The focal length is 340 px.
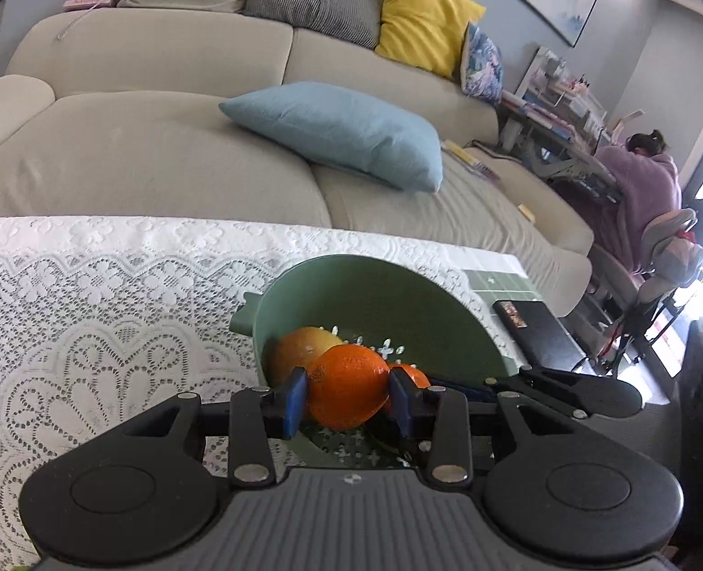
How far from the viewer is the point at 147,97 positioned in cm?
62.4

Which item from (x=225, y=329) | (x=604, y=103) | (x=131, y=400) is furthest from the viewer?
(x=604, y=103)

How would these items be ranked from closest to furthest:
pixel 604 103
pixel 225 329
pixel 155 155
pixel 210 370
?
pixel 210 370 < pixel 225 329 < pixel 155 155 < pixel 604 103

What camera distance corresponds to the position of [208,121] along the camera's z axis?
58.6 cm

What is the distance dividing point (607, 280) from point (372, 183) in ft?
4.21

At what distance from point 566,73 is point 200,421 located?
210.4 centimetres

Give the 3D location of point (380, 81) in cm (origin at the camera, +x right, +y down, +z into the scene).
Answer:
(10.3, -72.9, 104.5)

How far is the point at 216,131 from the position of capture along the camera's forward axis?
566 mm

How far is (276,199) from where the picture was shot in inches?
19.54

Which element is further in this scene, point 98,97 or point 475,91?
point 475,91

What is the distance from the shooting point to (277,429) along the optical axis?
9.4cm

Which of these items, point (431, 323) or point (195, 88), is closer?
point (431, 323)

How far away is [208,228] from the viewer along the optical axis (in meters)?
0.38

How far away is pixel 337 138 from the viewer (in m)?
0.58

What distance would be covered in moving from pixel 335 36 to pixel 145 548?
127.2 centimetres

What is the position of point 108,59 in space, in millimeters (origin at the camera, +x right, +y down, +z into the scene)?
(-724, -684, 632)

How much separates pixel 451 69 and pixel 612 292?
123.2 centimetres

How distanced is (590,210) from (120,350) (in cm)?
175.2

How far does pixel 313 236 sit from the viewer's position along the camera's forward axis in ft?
1.44

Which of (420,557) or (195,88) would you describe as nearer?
(420,557)

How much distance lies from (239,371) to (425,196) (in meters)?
0.55

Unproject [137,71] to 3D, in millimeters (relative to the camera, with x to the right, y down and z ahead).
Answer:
(-634, -643, 699)

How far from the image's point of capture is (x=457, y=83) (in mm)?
1186
